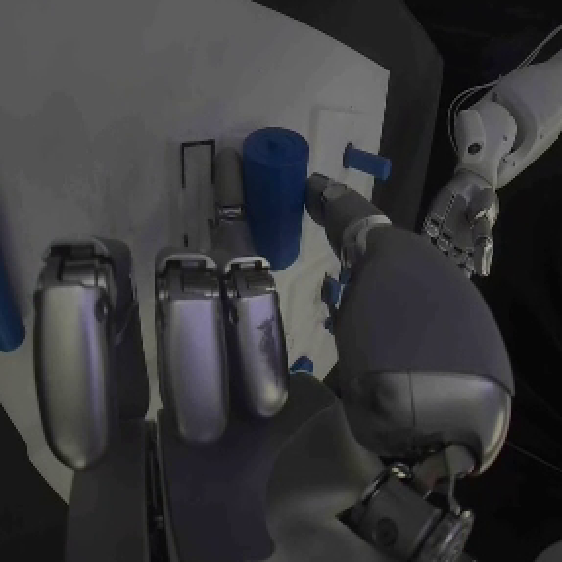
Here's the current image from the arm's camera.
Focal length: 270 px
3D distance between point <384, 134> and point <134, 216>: 310 mm
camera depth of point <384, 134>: 305 mm
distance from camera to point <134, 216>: 115 mm
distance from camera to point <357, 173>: 265 mm
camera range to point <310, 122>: 185 mm
